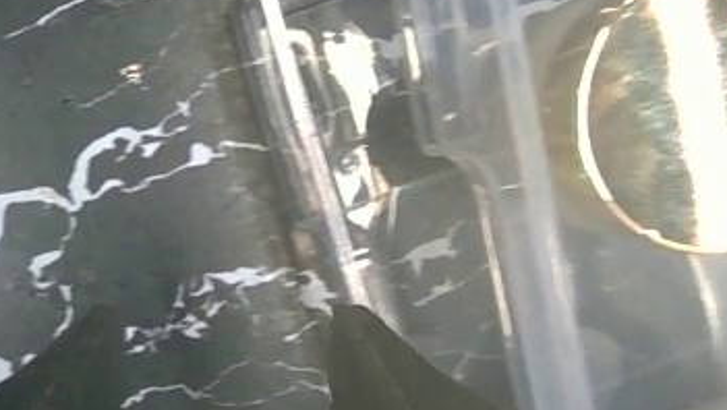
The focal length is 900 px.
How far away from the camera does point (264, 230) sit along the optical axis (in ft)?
0.92

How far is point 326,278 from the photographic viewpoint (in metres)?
0.28

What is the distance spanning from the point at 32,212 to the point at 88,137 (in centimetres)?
2.8

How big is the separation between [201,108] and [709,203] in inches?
5.93

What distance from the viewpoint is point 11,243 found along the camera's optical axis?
0.26m

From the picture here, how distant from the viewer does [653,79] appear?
0.18 m

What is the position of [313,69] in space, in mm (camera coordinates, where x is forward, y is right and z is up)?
(281, -16, 42)

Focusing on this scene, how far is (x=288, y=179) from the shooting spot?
0.28 m

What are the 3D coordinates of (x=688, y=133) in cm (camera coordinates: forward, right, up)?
(17.8, 6.0, 1.3)

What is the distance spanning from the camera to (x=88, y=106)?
0.868ft

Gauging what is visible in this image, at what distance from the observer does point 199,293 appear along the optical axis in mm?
276

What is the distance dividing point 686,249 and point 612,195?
18 mm

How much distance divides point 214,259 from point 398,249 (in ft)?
0.19

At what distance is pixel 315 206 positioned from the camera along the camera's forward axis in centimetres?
28.3

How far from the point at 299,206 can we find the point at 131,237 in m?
0.05

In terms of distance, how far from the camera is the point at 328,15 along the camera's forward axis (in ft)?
0.92

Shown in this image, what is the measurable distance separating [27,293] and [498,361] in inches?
5.97

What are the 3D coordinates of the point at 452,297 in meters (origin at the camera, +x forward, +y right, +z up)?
(0.296, 0.027, -0.030)
